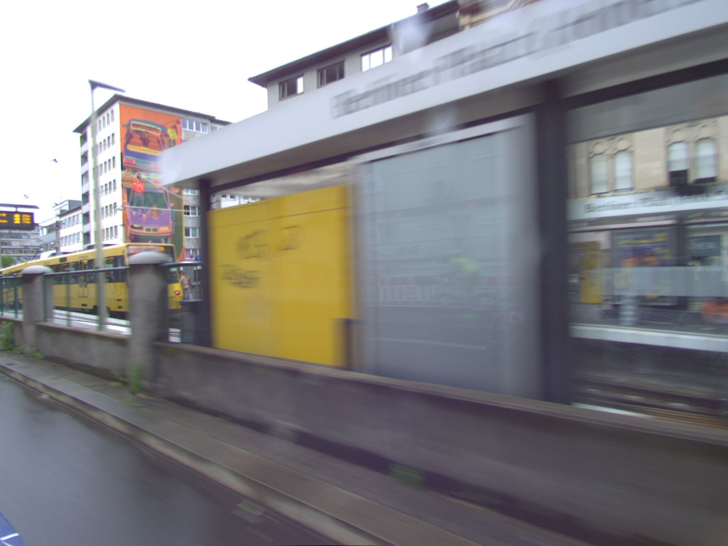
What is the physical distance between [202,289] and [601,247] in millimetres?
3954

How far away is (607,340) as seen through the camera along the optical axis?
266cm

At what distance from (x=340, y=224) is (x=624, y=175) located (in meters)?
2.09

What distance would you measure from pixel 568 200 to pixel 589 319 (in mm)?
680

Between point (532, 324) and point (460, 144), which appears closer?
point (532, 324)

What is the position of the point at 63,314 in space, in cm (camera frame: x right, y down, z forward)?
(-496, 66, 716)

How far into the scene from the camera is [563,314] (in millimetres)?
2774

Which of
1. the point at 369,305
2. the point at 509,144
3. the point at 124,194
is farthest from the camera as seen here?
the point at 124,194

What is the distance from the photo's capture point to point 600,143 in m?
2.67

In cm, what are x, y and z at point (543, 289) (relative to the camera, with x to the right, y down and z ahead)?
(107, 10, 280)

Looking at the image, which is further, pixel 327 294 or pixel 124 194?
pixel 124 194

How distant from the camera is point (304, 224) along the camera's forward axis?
4.17 metres

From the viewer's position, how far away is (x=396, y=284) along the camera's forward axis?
11.3ft

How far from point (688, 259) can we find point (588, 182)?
623mm

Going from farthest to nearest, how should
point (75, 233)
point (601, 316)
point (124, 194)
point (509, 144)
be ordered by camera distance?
point (75, 233)
point (124, 194)
point (509, 144)
point (601, 316)

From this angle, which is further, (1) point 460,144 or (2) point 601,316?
(1) point 460,144

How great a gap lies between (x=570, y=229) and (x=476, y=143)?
2.64 feet

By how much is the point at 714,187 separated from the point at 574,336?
0.99m

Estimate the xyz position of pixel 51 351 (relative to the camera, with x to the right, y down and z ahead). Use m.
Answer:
(-5.25, 1.27, 7.27)

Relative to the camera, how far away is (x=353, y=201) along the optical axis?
12.8 feet

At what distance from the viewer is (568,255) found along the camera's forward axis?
9.00 feet

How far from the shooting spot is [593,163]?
271 cm

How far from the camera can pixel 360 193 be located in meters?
3.58
